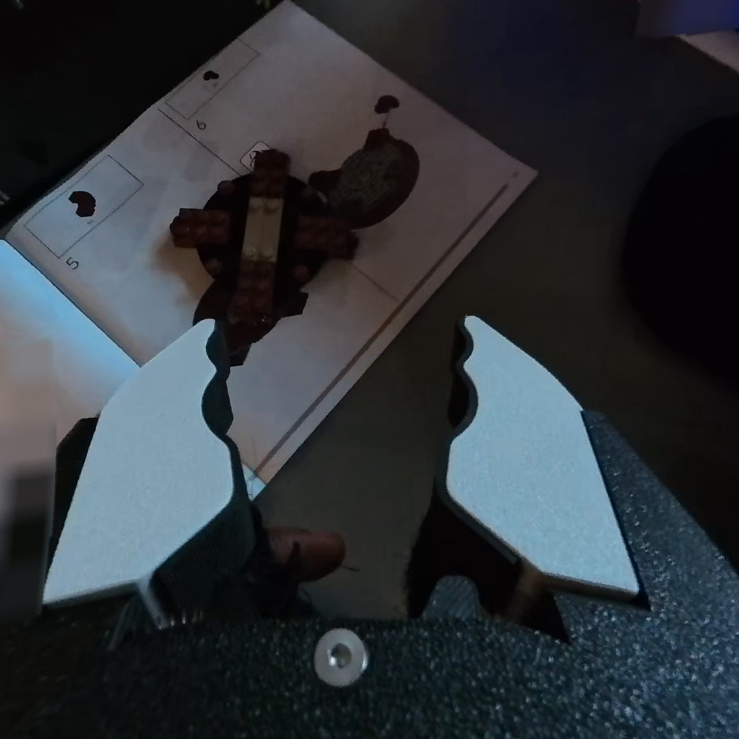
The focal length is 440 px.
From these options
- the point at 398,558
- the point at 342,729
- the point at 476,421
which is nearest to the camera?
the point at 342,729

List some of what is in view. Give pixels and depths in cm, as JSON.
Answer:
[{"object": "dark brown brick assembly", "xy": [264, 233], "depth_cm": 20.0}, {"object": "open instruction booklet", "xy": [430, 233], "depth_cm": 21.5}, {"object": "black box", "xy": [70, 22], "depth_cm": 16.2}]

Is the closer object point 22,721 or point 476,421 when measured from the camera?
point 22,721

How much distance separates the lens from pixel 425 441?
0.650ft

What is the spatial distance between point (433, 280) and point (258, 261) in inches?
3.24

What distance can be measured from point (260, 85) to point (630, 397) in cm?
23.8

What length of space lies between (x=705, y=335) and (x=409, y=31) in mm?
211

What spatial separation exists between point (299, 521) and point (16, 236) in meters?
0.192

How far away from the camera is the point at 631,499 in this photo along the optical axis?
75 mm

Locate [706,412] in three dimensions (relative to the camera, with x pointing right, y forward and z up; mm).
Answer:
(147, 206, -18)

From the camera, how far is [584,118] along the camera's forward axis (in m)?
0.229

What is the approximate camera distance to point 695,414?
0.676 ft

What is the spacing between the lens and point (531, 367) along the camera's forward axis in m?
0.105

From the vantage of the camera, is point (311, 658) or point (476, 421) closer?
point (311, 658)

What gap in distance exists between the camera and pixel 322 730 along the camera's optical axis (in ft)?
0.151

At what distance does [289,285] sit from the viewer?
20.5 cm

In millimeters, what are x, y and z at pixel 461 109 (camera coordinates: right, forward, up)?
(47, 227, 136)

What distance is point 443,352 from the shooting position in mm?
205
